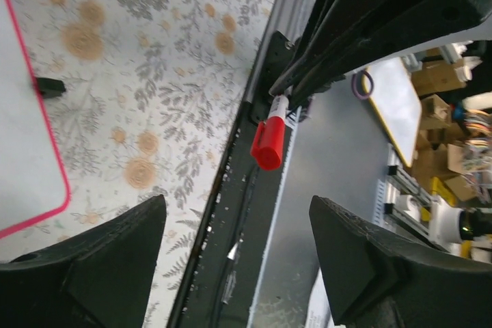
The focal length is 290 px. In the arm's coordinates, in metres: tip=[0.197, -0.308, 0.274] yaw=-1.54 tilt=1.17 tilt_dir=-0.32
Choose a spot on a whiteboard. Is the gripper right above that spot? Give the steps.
Whiteboard: at (9, 184)
Where the gripper would land: (103, 211)
Error right in the picture ≈ -0.092 m
Error up in the picture ≈ 0.018 m
Picture right, in the arm's axes = (cos(yaw), sin(yaw)) = (cos(-1.54), sin(-1.54)) = (0.031, -1.000)
Picture up, in the arm's axes = (-sin(yaw), cos(yaw)) = (1.000, 0.031)
Move = error right × picture right + error up × picture up = -0.092 × (0.031, -1.000) + 0.018 × (1.000, 0.031) = (0.015, 0.093) m
Goal = tip + move = (0.197, -0.308) + (0.015, 0.093) = (0.212, -0.215) m
Length of the move = √(0.015² + 0.093²) = 0.094 m
Lined up (within 0.02 m)? 0.094 ≥ 0.02, so no
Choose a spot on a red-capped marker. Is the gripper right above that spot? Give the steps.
Red-capped marker: at (268, 138)
Where the gripper would land: (103, 211)
Error right in the picture ≈ 0.004 m
Error up in the picture ≈ 0.031 m
Picture right, in the arm's axes = (cos(yaw), sin(yaw)) = (cos(-1.54), sin(-1.54)) = (0.031, -1.000)
Picture up, in the arm's axes = (-sin(yaw), cos(yaw)) = (1.000, 0.031)
Move = error right × picture right + error up × picture up = 0.004 × (0.031, -1.000) + 0.031 × (1.000, 0.031) = (0.031, -0.003) m
Goal = tip + move = (0.197, -0.308) + (0.031, -0.003) = (0.228, -0.311) m
Length of the move = √(0.031² + (-0.003)²) = 0.031 m
Lined up (within 0.02 m)? 0.031 ≥ 0.02, so no
